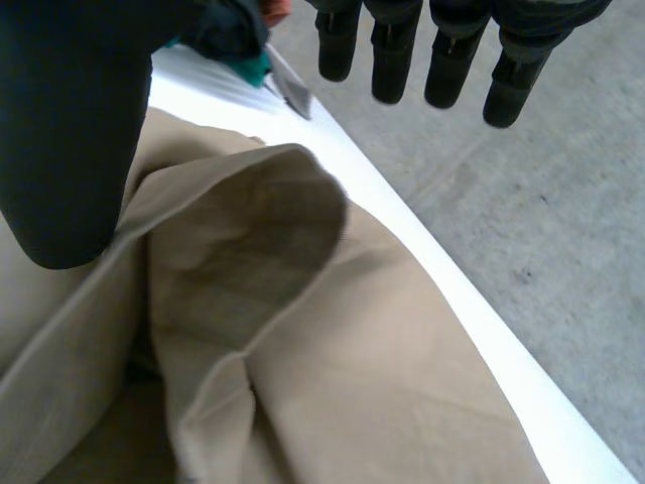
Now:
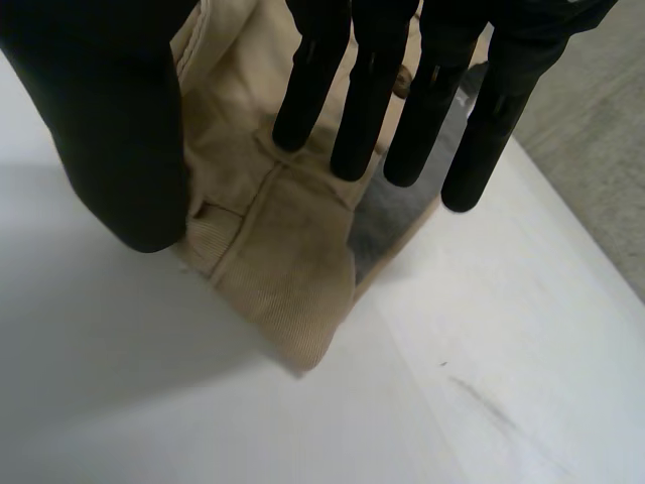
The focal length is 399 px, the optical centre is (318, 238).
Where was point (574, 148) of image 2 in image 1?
[447, 204]
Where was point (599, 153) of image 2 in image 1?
[465, 208]
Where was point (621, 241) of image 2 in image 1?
[491, 281]
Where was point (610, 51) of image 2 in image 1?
[462, 124]
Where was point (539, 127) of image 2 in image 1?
[418, 186]
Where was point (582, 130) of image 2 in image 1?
[450, 189]
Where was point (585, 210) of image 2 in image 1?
[461, 256]
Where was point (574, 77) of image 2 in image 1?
[439, 144]
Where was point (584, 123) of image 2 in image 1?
[451, 183]
